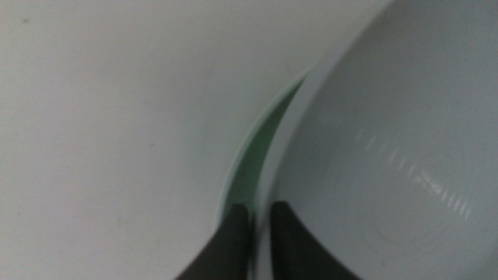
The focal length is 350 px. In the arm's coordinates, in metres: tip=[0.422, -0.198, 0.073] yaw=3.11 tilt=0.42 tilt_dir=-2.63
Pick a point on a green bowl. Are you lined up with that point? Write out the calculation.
Green bowl: pixel (253, 151)
Where the gripper would land: (218, 192)
Offset right in the picture ≈ 0.017 m
Offset up in the picture ≈ 0.019 m
Picture right, in the arm's axes = (cos(yaw), sin(yaw)) = (cos(3.11), sin(3.11)) = (-1.000, 0.032)
Picture up, in the arm's axes = (-sin(yaw), cos(yaw)) = (-0.032, -1.000)
Move = offset right * picture right + offset up * picture up = 0.017 * (-1.000, 0.032) + 0.019 * (-0.032, -1.000) = (-0.018, -0.018) m
Target = tip + move = (0.422, -0.198) + (-0.018, -0.018) = (0.404, -0.216) m
Distance to move = sqrt((-0.018)^2 + (-0.018)^2) = 0.025 m
Lined up (within 0.02 m)? 0.025 >= 0.02, so no
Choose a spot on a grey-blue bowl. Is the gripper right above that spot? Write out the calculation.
Grey-blue bowl: pixel (389, 155)
Where the gripper would land: (218, 192)
Offset right in the picture ≈ 0.074 m
Offset up in the picture ≈ 0.015 m
Picture right, in the arm's axes = (cos(yaw), sin(yaw)) = (cos(3.11), sin(3.11)) = (-1.000, 0.032)
Picture up, in the arm's axes = (-sin(yaw), cos(yaw)) = (-0.032, -1.000)
Move = offset right * picture right + offset up * picture up = 0.074 * (-1.000, 0.032) + 0.015 * (-0.032, -1.000) = (-0.074, -0.013) m
Target = tip + move = (0.422, -0.198) + (-0.074, -0.013) = (0.348, -0.211) m
Distance to move = sqrt((-0.074)^2 + (-0.013)^2) = 0.075 m
Lined up (within 0.02 m)? 0.075 >= 0.02, so no
